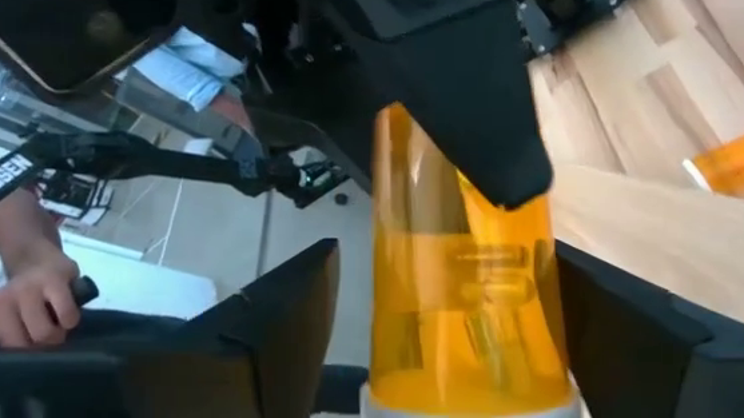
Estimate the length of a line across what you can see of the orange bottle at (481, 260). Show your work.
True size ≈ 3.6 cm
Edge pixels: (374, 260), (554, 260)
Size in pixels = 554 − 374 = 180 px
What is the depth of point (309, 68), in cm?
14.2
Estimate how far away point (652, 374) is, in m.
0.07
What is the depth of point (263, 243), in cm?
252.1
